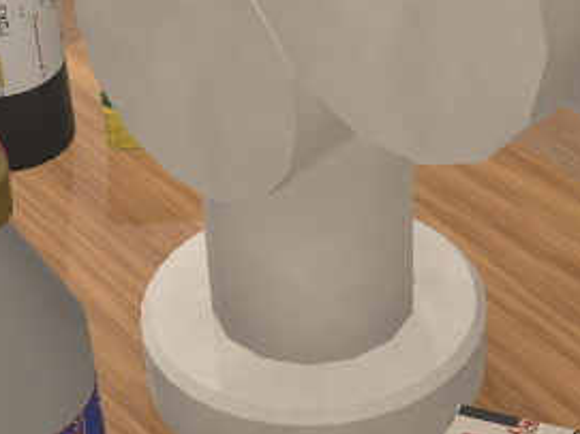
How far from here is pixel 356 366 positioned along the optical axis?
0.633 m

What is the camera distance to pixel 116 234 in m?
0.758

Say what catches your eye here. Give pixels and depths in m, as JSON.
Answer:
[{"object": "bottle", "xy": [1, 428], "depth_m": 0.490}]

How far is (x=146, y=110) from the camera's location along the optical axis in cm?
58.3

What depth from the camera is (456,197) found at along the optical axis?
76.7 centimetres

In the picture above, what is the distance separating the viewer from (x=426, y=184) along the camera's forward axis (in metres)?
0.776
